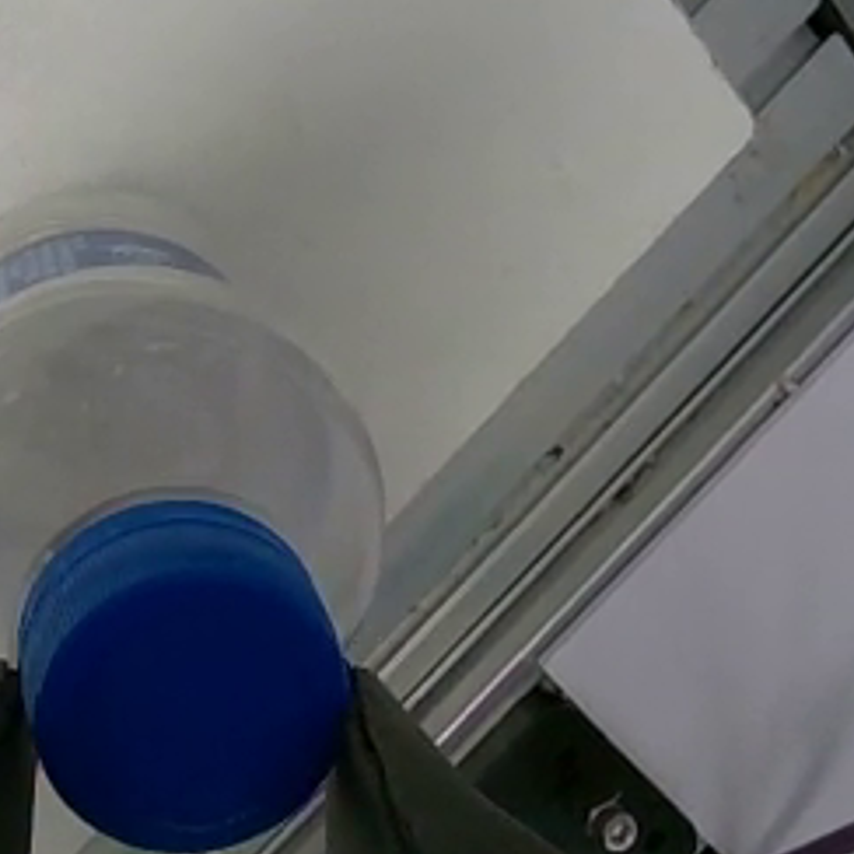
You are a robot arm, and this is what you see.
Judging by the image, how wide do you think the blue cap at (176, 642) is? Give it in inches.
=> About 1.2 in, judging by the image.
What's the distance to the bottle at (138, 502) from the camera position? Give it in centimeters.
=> Roughly 14.0 cm from the viewpoint.
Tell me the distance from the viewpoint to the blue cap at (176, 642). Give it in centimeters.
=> About 12.9 cm from the camera.
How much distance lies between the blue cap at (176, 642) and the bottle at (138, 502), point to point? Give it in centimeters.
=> It's about 1.8 cm.
